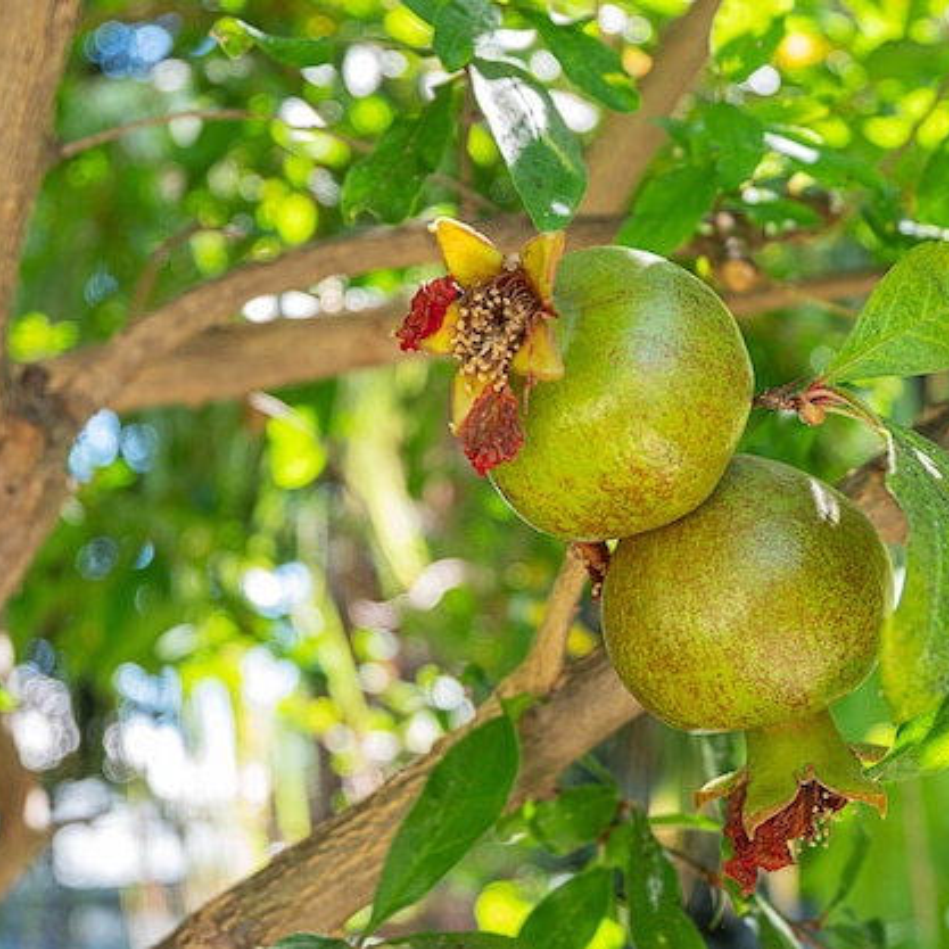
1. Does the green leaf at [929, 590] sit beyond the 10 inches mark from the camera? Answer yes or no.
yes
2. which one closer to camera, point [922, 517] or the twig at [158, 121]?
The nearer one is point [922, 517].
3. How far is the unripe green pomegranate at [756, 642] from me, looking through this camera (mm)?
Somewhere near 635 millimetres.
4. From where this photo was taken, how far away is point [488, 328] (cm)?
About 62.8 centimetres.
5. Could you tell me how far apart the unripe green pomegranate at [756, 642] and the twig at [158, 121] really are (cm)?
38.7 centimetres
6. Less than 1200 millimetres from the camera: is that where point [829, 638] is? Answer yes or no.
yes
